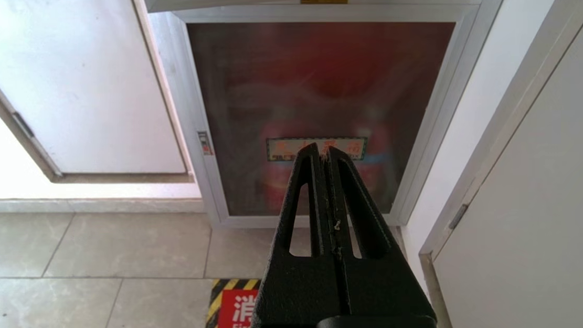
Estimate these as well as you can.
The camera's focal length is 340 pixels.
1. Need depth of point (8, 320) from the camera.
~115.7 cm
2. Point (193, 212) and point (484, 46): which one is nearer to the camera?
point (484, 46)
3. Order point (483, 45) and point (159, 9) by distance to the camera: which is closest?
point (159, 9)
4. Give me the depth of point (316, 77).
~79.0 cm
5. Checking: how far is point (408, 63) from my camera right now?
~76.6 cm
6. Find the distance between point (316, 77) and point (408, 63).
~20.7 cm
